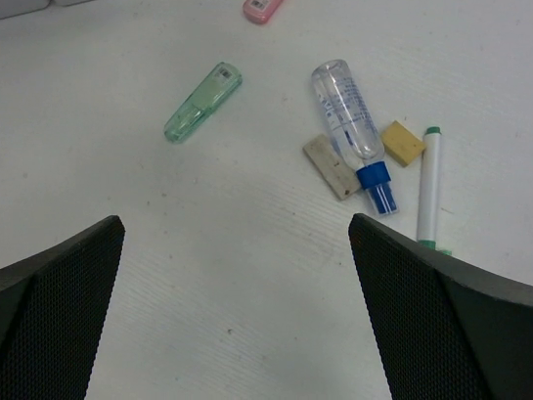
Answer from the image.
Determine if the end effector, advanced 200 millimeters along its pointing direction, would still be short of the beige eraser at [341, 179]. No.
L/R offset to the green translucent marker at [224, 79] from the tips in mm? 12 millimeters left.
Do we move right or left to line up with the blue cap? Right.
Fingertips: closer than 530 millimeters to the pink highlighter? Yes.
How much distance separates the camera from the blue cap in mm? 289 millimeters.
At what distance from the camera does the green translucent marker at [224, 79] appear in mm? 335 millimeters.
